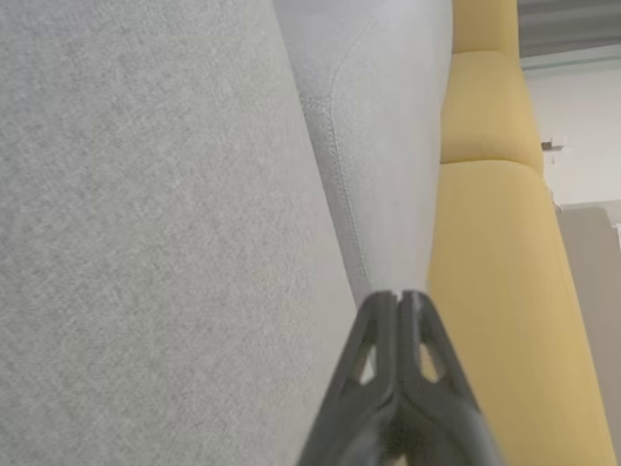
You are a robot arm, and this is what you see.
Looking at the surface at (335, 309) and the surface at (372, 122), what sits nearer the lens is the surface at (335, 309).
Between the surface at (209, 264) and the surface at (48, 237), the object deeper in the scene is the surface at (209, 264).
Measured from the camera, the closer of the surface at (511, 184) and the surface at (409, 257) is the surface at (409, 257).
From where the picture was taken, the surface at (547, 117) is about 269.0 centimeters away.
